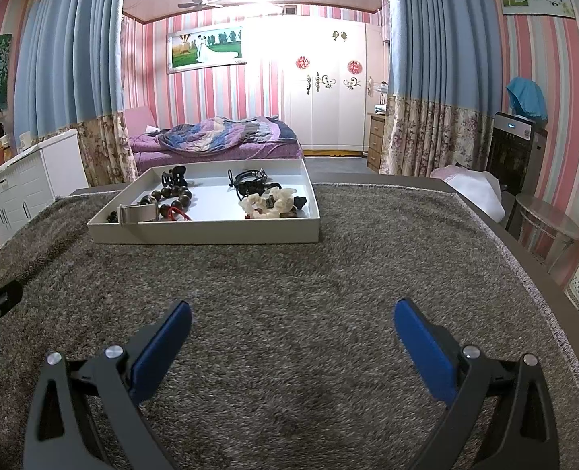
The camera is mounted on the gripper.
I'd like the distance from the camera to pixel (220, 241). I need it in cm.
Close to 29.2 cm.

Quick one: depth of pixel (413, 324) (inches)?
Pixel (413, 324) sits about 3.4 in away.

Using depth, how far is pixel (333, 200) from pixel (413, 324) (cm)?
That's roughly 32.9 cm.

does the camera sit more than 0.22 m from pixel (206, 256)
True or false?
True.

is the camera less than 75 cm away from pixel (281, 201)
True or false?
True.

